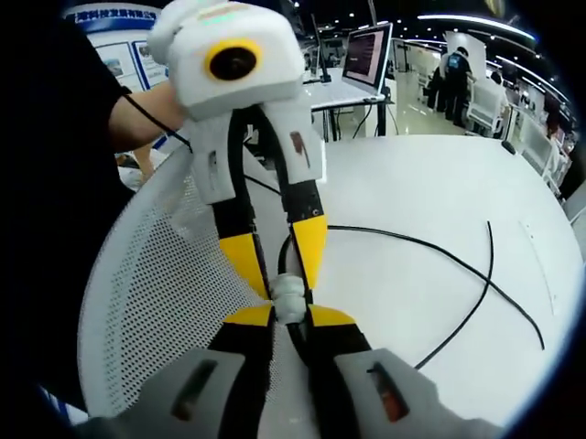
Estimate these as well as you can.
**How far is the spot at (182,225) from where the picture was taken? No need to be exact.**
7 in

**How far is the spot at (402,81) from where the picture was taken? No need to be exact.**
144 in

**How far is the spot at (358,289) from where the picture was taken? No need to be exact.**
10 in

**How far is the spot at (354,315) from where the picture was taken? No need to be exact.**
9 in

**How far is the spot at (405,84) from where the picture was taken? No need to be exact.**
143 in

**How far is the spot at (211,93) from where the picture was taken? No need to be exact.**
3 in

